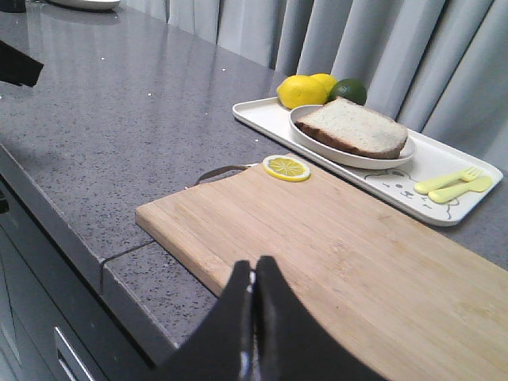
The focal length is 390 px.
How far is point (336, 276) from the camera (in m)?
0.33
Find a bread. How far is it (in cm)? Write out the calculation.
Location: (350, 127)
Opposite edges: (311, 112), (401, 149)
Size in pixels = sqrt((401 - 311)^2 + (149 - 112)^2) = 97 px
Actual size ≈ 14.0 cm
Depth = focal length * actual size / size in pixels = 390 * 14.0 / 97 = 56.3 cm
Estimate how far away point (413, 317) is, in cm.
30.3
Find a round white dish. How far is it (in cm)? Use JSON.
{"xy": [343, 158], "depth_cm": 52.5}
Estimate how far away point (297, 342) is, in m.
0.07
